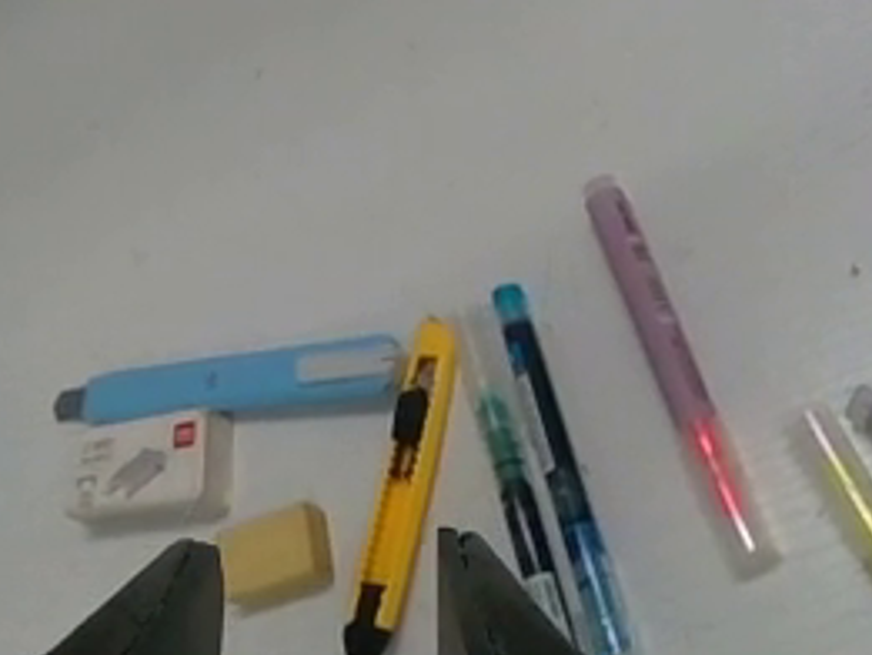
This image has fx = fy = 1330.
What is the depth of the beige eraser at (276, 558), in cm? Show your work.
True size ≈ 2.6 cm
Edges: (264, 516), (288, 600)
Size in pixels = √((288 - 264)² + (600 - 516)²) = 87 px
Depth = focal length × true size / size in pixels = 1330 × 2.6 / 87 = 39.7 cm
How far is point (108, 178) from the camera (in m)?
0.492
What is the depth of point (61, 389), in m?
0.470
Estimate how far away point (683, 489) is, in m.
0.346
